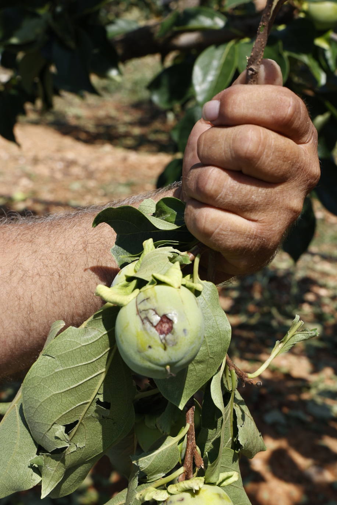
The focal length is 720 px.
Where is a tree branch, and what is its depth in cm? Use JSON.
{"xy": [188, 40], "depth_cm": 80.4}
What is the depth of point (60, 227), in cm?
54.0
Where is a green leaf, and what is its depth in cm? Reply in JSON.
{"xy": [78, 395], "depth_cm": 38.2}
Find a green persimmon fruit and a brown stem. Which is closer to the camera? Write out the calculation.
Green persimmon fruit: pixel (159, 330), depth ≈ 33.3 cm
Brown stem: pixel (190, 444), depth ≈ 38.1 cm
Depths: 33.3 < 38.1
Closer to the camera: green persimmon fruit
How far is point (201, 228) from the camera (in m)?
0.401
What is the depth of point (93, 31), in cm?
83.3
